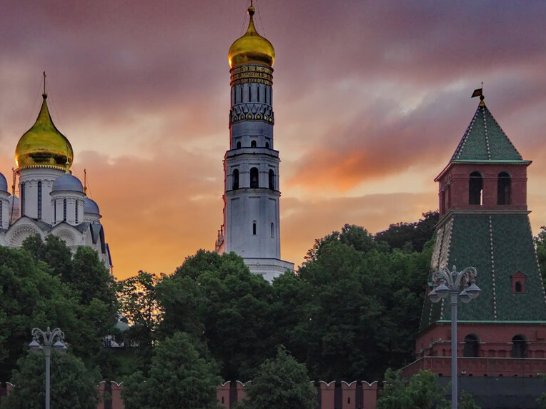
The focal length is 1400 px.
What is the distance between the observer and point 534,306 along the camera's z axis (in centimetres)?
5682

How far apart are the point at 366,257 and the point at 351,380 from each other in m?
12.4

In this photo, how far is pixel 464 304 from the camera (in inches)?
2244

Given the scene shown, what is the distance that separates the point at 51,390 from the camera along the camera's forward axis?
50.6m

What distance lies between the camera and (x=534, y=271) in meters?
57.5

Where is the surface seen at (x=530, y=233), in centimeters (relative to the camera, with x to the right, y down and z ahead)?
(1071, 122, 5868)

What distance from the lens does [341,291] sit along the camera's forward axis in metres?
62.6

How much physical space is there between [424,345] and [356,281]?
5547 mm

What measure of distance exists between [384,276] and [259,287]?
22.6 ft

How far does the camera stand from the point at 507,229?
58.6 m

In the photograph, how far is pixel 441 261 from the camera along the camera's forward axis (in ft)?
194

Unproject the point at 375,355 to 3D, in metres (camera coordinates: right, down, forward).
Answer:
(4.53, 6.66, 62.21)

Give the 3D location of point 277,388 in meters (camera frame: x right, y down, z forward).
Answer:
(0.17, 6.74, 51.30)

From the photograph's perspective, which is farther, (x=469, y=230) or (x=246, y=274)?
(x=246, y=274)

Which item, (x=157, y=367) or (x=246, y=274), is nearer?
(x=157, y=367)

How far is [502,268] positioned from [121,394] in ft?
53.6

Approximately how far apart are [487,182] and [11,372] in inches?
883

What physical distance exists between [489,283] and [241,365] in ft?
42.8

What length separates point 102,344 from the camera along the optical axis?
6957 centimetres

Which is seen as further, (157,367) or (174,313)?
(174,313)

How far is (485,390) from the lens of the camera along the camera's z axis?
54.5 m
